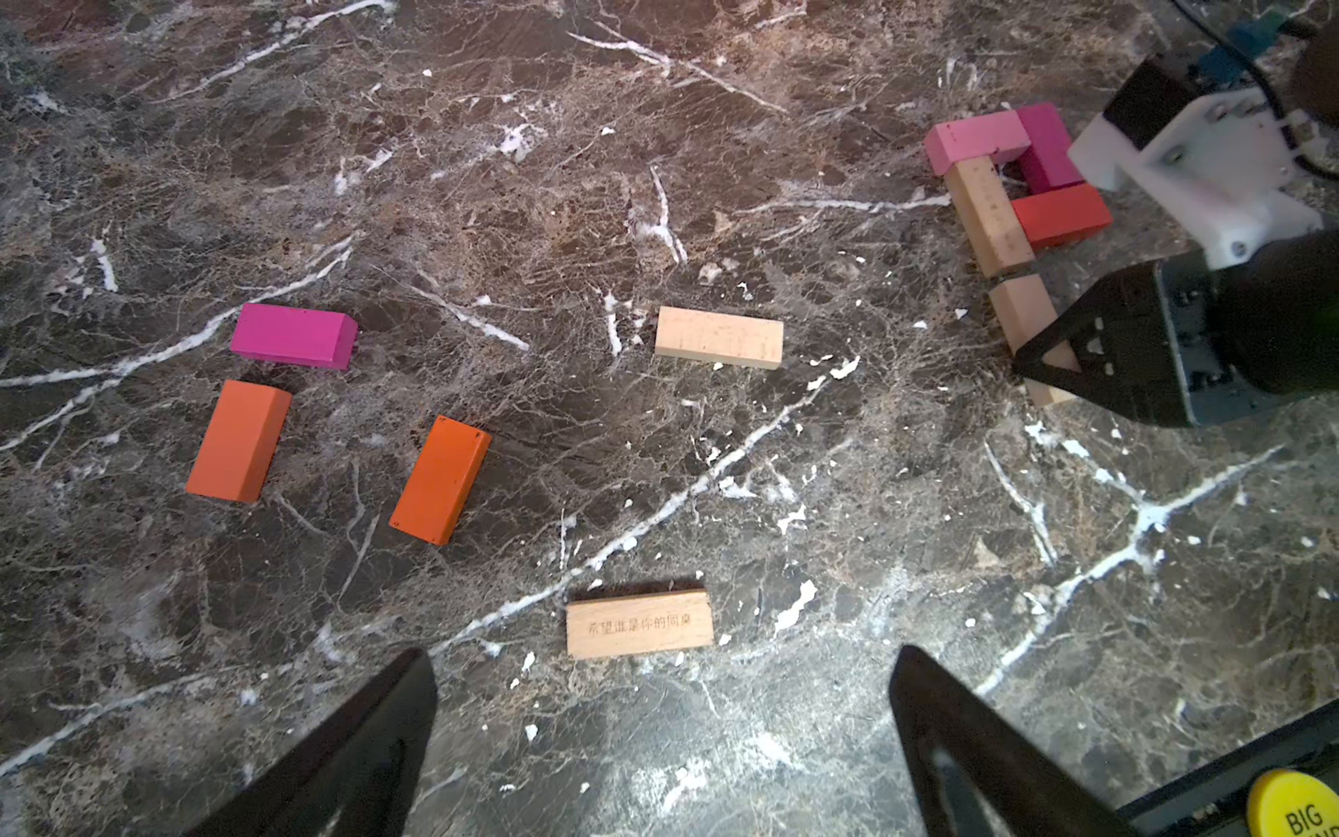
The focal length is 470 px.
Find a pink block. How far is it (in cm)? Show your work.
Location: (973, 141)
Opposite edges: (926, 153), (1027, 133)
Apparent size = √((1027 − 926)² + (153 − 133)²) = 103 px
True size ≈ 6.8 cm
Depth = focal length × true size ÷ apparent size = 470 × 6.8 ÷ 103 = 31.0 cm
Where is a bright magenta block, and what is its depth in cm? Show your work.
Location: (293, 335)
Opposite edges: (291, 364), (298, 308)
Apparent size = √((298 − 291)² + (364 − 308)²) = 56 px
True size ≈ 3.2 cm
Depth = focal length × true size ÷ apparent size = 470 × 3.2 ÷ 56 = 26.9 cm
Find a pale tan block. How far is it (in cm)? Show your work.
Location: (719, 337)
Opposite edges: (657, 330), (782, 346)
Apparent size = √((782 − 657)² + (346 − 330)²) = 126 px
True size ≈ 7.5 cm
Depth = focal length × true size ÷ apparent size = 470 × 7.5 ÷ 126 = 28.0 cm
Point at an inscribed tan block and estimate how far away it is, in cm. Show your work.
Location: (639, 623)
Opposite edges: (568, 631), (711, 617)
Apparent size = √((711 − 568)² + (631 − 617)²) = 144 px
True size ≈ 7.4 cm
Depth = focal length × true size ÷ apparent size = 470 × 7.4 ÷ 144 = 24.2 cm
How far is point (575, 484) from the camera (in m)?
0.27
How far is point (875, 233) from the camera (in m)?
0.31
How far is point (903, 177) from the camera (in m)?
0.33
